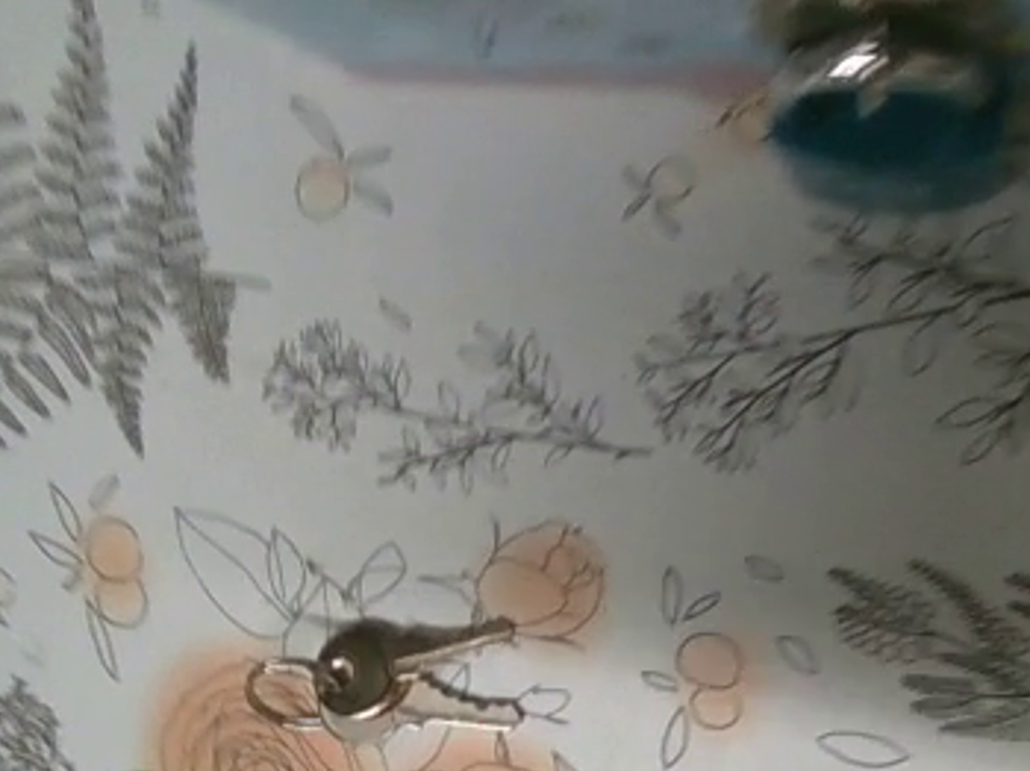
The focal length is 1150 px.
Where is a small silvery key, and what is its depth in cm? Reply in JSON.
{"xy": [375, 684], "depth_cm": 16.9}
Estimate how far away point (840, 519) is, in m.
0.149
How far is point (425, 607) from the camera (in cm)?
16.7
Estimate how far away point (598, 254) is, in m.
0.155
